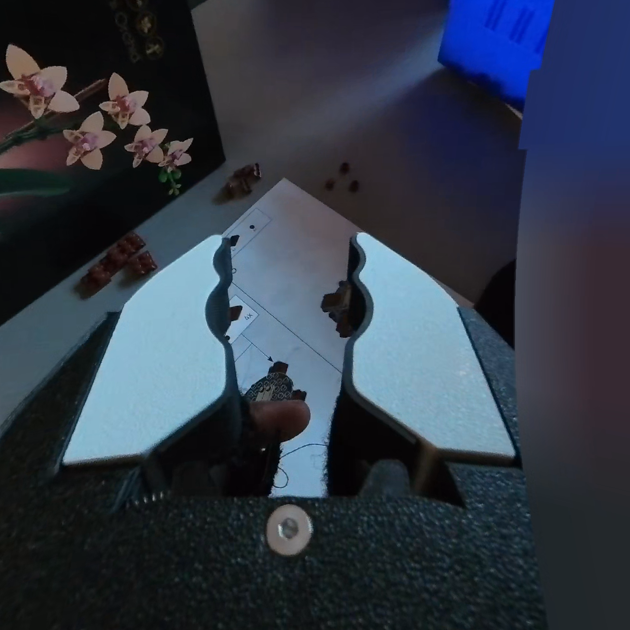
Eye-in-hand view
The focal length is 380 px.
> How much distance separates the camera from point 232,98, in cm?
The distance between the lens and point 232,98 is 33.5 cm.
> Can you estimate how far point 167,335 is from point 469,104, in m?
The Euclidean distance from point 469,104 to point 167,335 measures 0.369 m.
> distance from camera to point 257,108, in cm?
Seen from the camera, point 257,108 lies at a depth of 33.1 cm.
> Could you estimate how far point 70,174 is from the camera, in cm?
Relative to the camera, point 70,174 sits at a depth of 20.8 cm.
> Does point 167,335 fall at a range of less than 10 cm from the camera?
yep
